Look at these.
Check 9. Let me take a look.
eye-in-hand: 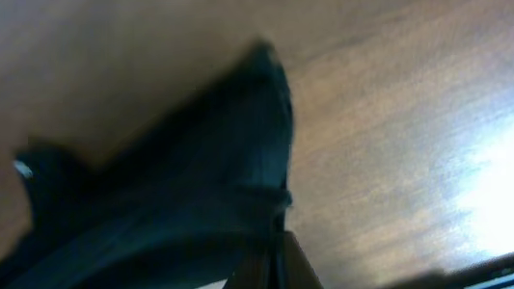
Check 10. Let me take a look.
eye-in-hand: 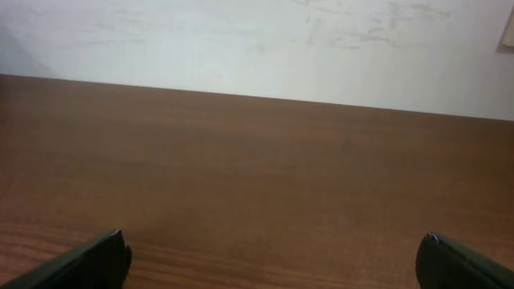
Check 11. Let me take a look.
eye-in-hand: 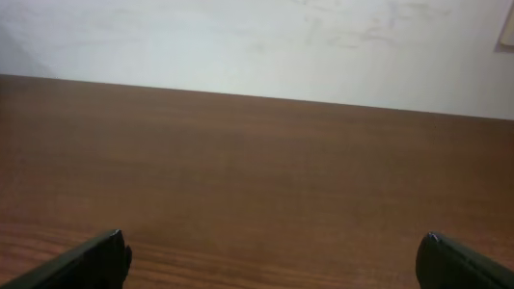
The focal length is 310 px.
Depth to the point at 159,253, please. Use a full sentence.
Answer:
From the viewpoint of this photo, the point at 159,253 is 12.0in away.
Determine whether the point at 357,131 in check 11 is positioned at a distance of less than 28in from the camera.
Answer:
Yes.
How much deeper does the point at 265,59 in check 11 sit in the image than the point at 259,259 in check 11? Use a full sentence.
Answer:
Along the viewing axis, the point at 265,59 in check 11 lies beyond the point at 259,259 in check 11 by 11.3in.
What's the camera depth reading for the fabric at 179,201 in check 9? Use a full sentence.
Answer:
From the lens, the fabric at 179,201 in check 9 is about 18.8in away.
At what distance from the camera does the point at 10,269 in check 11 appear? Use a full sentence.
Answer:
Looking through the camera, the point at 10,269 in check 11 is about 11.3in away.
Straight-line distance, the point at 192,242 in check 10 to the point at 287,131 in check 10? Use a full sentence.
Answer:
The distance of the point at 192,242 in check 10 from the point at 287,131 in check 10 is about 10.0in.
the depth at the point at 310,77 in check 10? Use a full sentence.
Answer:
The camera's distance to the point at 310,77 in check 10 comes out to 23.4in.
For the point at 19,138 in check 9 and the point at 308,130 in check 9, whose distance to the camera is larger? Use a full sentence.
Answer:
Between the point at 19,138 in check 9 and the point at 308,130 in check 9, the more distant from the lens is the point at 19,138 in check 9.
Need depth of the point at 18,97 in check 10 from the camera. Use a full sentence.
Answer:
The scene depth at the point at 18,97 in check 10 is 23.5in.
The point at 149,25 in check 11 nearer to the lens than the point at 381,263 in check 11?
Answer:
No.
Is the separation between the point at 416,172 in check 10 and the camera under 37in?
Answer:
Yes.
